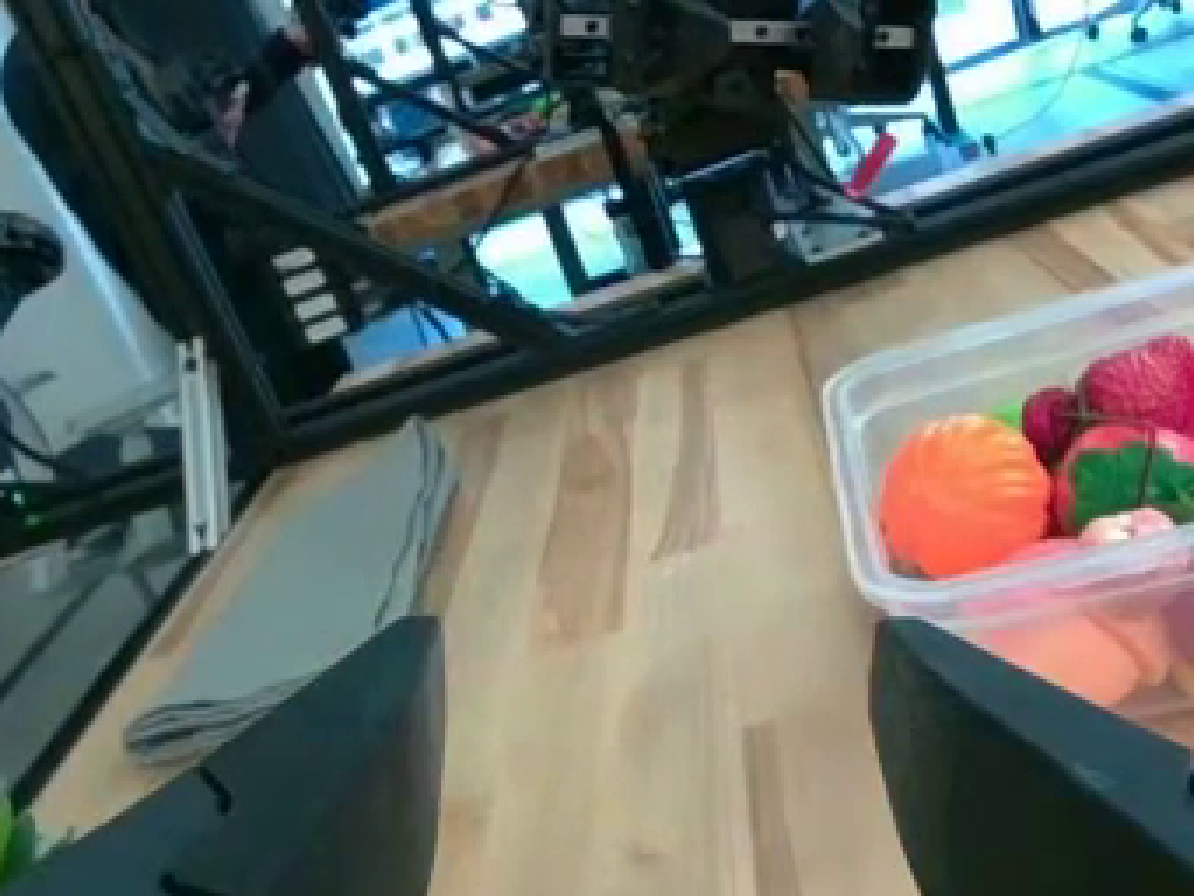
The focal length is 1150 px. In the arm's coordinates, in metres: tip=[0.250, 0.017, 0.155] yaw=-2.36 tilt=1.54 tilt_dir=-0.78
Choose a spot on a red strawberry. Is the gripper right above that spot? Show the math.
Red strawberry: pixel (1139, 383)
Spot straight below the gripper: below the image
Offset right in the image ≈ 0.138 m
Offset up in the image ≈ 0.251 m
Image right, in the arm's axes = (cos(yaw), sin(yaw)) = (cos(-2.36), sin(-2.36)) = (-0.710, -0.704)
Image up, in the arm's axes = (-sin(yaw), cos(yaw)) = (0.704, -0.710)
Move = offset right × image right + offset up × image up = 0.138 × (-0.710, -0.704) + 0.251 × (0.704, -0.710) = (0.079, -0.275) m
Goal = tip + move = (0.250, 0.017) + (0.079, -0.275) = (0.329, -0.258) m
Distance to move = √(0.079² + (-0.275)²) = 0.286 m
Lined up (within 0.02 m)? 0.286 ≥ 0.02, so no
